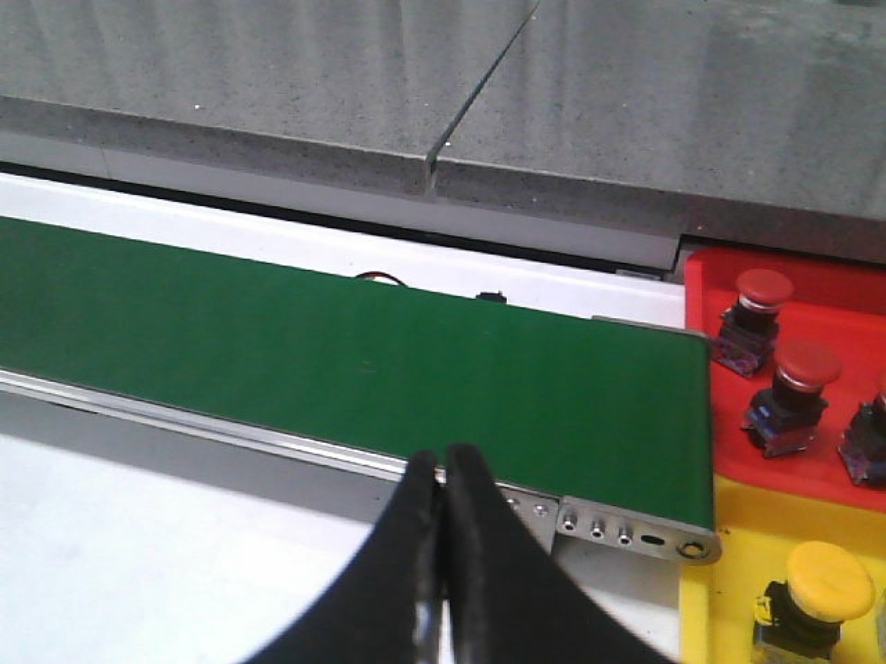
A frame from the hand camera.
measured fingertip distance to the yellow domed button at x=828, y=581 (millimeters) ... 278
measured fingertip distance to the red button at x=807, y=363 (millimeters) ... 378
